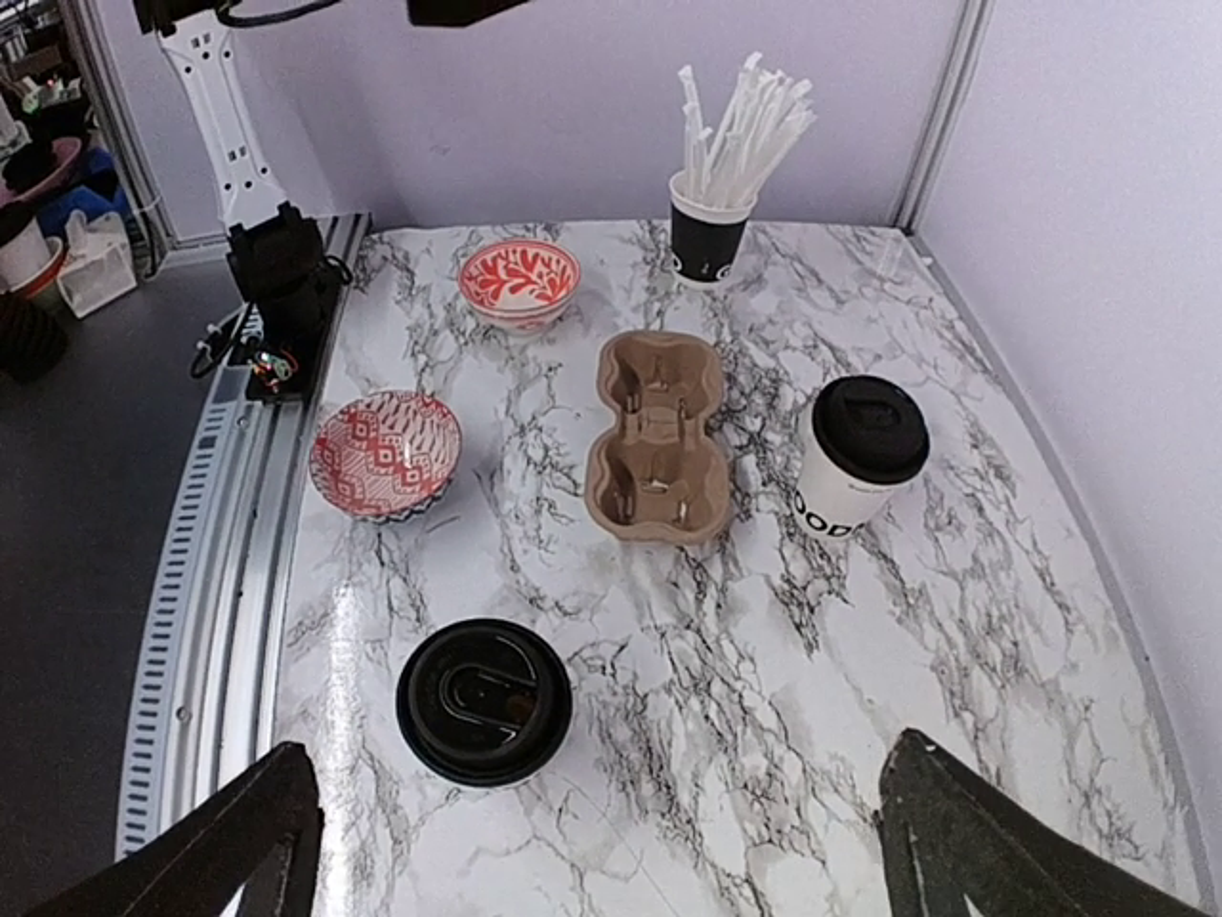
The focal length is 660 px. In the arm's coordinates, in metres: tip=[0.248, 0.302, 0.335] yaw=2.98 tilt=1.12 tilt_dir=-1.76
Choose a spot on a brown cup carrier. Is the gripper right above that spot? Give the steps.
Brown cup carrier: at (659, 476)
Where the gripper would land: (567, 868)
Offset right in the image: about 0.071 m
Offset up in the image: about 0.293 m
Image right, in the arm's axes = (cos(yaw), sin(yaw)) = (cos(2.98), sin(2.98)) = (-0.987, 0.161)
Image up, in the arm's axes = (-sin(yaw), cos(yaw)) = (-0.161, -0.987)
Move = offset right * image right + offset up * image up = 0.071 * (-0.987, 0.161) + 0.293 * (-0.161, -0.987) = (-0.117, -0.278) m
Goal = tip + move = (0.248, 0.302) + (-0.117, -0.278) = (0.131, 0.024) m
Length of the move = sqrt((-0.117)^2 + (-0.278)^2) = 0.302 m
Lined up (within 0.02 m)? 0.302 >= 0.02, so no
